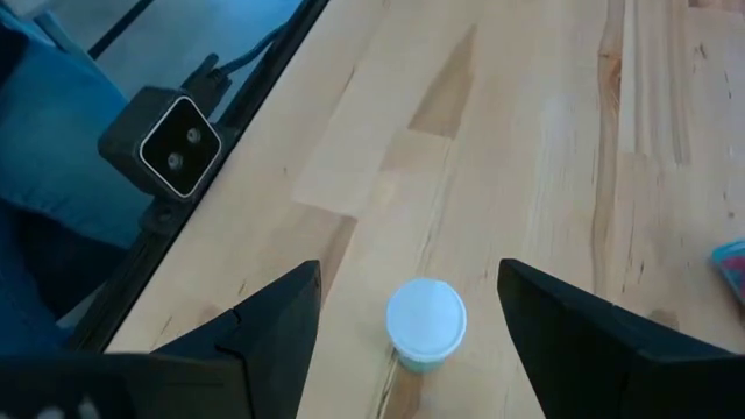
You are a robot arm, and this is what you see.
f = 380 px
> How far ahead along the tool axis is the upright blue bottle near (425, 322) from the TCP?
Roughly 0.5 centimetres ahead of the tips.
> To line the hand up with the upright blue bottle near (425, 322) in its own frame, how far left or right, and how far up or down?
Shift 0.4 centimetres to the right and 2.1 centimetres down.
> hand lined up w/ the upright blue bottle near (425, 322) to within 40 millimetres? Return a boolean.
True
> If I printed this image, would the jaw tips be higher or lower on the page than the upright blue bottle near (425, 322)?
The jaw tips are higher in the image.
